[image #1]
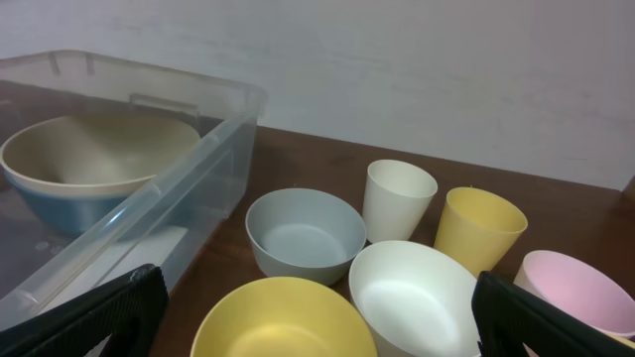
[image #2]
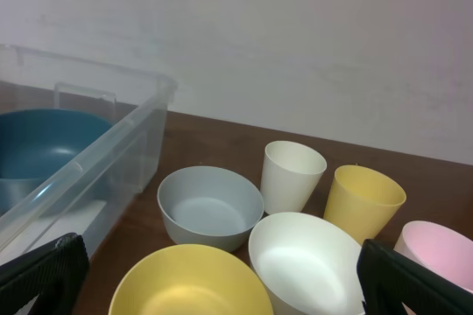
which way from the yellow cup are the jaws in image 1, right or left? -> left
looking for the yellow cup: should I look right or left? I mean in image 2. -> right
